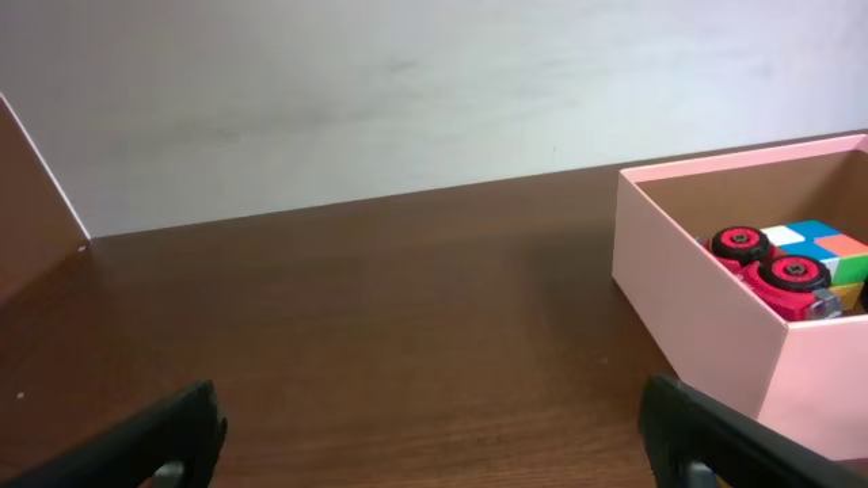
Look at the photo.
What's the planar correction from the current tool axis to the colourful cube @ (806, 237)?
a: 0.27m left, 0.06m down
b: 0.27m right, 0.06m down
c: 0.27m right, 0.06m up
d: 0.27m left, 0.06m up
b
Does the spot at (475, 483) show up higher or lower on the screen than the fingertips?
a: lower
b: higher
a
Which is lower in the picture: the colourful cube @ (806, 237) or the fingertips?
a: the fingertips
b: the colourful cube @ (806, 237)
a
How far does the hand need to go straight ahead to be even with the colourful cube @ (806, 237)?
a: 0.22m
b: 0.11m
a
